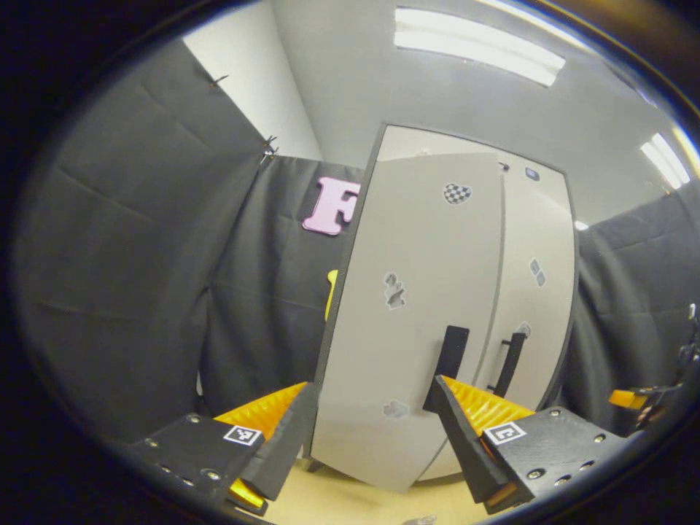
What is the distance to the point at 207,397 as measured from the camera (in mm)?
722

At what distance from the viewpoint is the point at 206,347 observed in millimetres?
773

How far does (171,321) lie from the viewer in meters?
0.642

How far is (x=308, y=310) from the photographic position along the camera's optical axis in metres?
0.889

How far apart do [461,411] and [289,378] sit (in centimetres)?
88.7

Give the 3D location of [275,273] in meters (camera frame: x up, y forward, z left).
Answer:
(-0.051, 0.913, 0.304)

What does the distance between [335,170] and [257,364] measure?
3.432ft

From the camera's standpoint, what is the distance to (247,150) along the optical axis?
0.954 meters

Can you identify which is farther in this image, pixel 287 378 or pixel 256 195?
pixel 256 195

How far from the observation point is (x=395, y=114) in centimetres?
151.6

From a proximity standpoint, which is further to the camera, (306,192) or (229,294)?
(306,192)

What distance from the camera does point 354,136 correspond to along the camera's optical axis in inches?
75.48

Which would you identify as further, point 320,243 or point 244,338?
point 320,243

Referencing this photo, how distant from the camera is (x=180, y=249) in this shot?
694 millimetres

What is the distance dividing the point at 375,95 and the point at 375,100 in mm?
60

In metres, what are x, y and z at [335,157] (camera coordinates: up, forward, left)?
(1.300, 2.322, 0.181)

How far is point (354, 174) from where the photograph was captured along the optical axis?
41.68 inches

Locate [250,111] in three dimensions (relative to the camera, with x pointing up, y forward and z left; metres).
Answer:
(0.977, 0.983, 0.592)

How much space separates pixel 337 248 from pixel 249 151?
728 millimetres

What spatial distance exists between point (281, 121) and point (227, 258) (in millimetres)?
1187

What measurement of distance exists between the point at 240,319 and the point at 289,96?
175.3 centimetres
